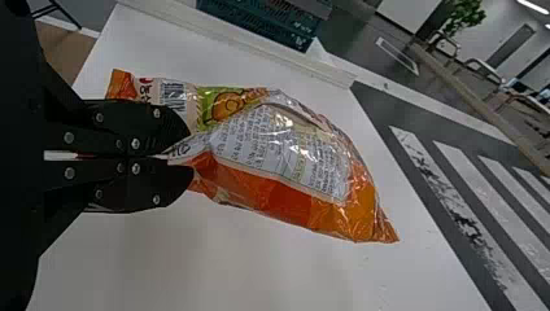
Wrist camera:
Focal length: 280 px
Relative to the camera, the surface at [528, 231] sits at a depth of 271 cm.
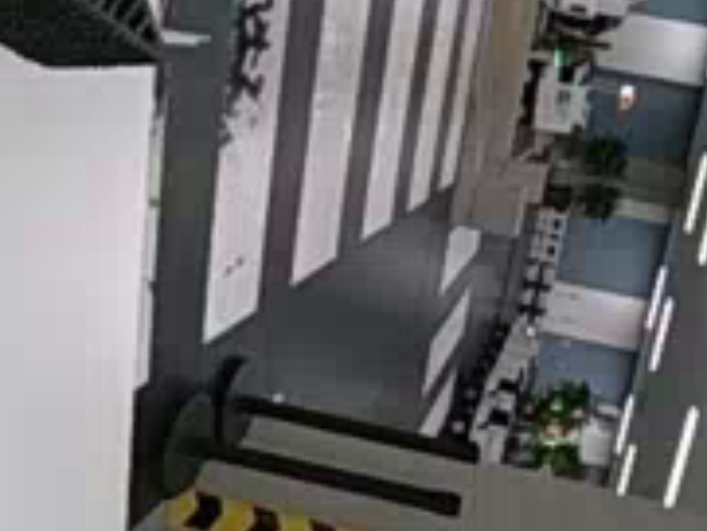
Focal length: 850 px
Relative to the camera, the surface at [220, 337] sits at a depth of 285 cm.
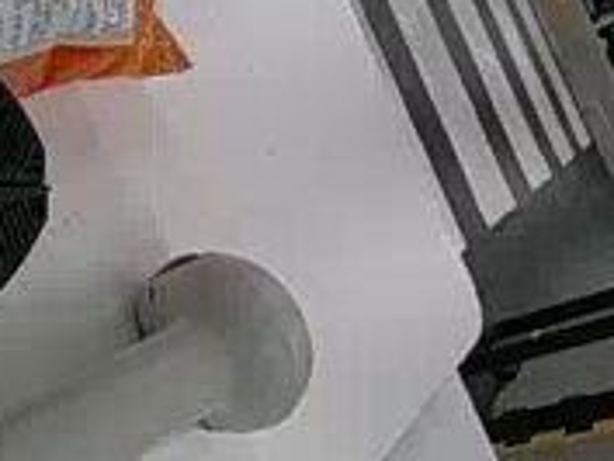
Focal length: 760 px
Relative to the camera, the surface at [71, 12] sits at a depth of 25 cm.
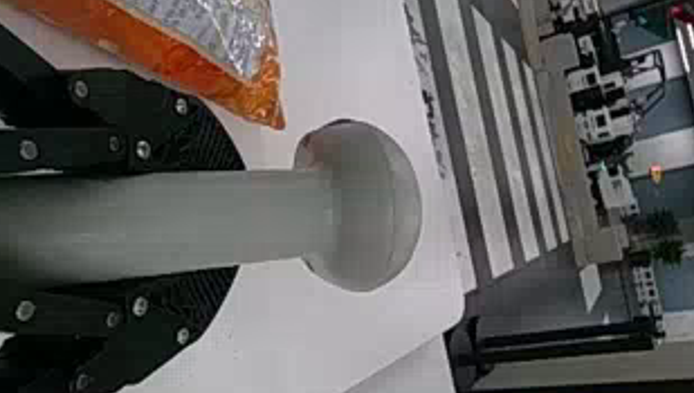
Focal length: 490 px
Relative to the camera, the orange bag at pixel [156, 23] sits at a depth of 26 cm.
